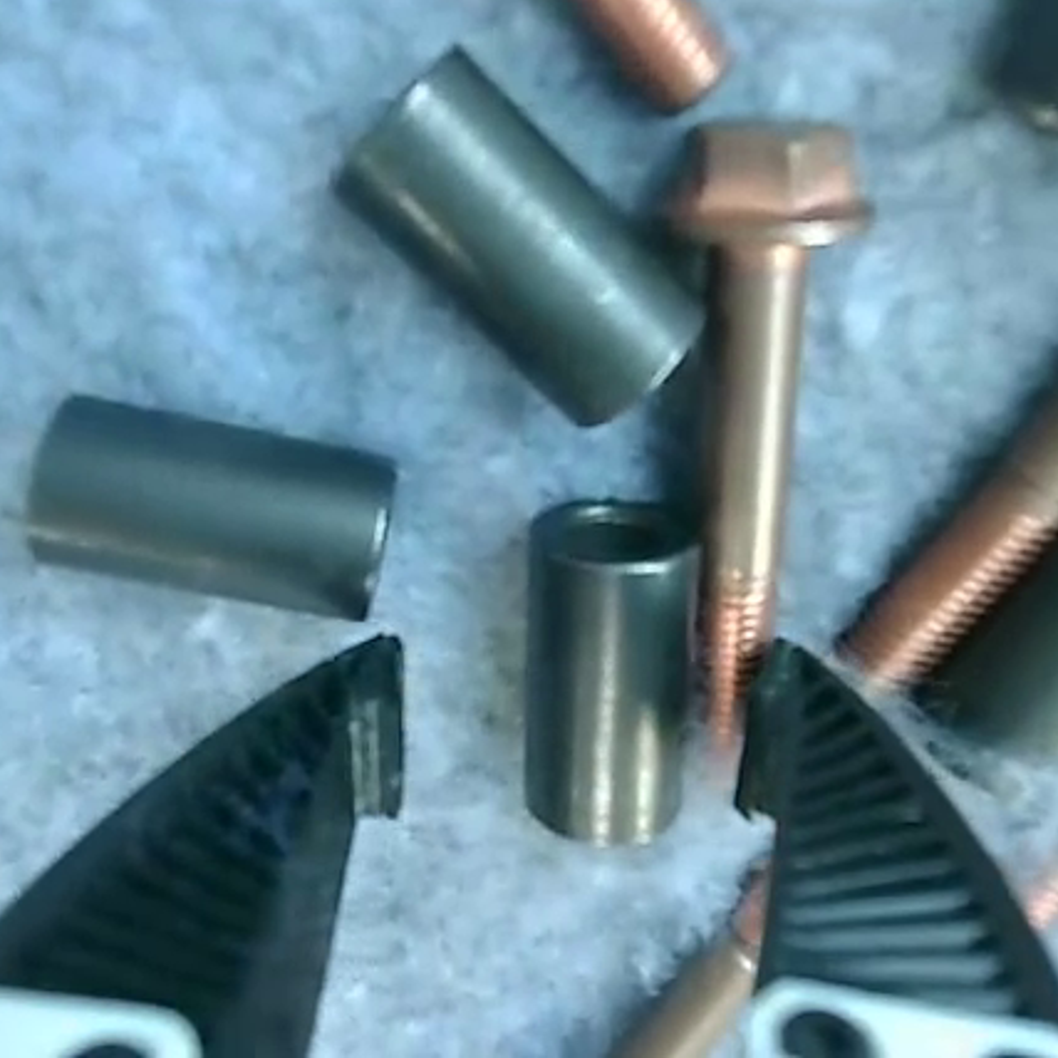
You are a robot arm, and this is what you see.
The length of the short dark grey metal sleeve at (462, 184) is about 3 cm.
